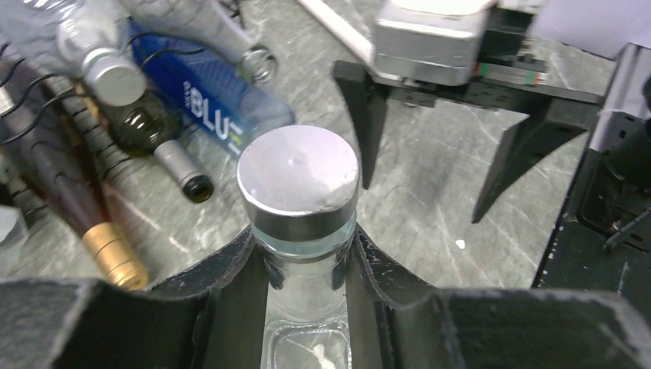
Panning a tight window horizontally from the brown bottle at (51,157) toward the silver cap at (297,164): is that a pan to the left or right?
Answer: Right
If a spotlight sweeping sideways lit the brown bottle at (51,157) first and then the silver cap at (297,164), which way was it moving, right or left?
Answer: Right
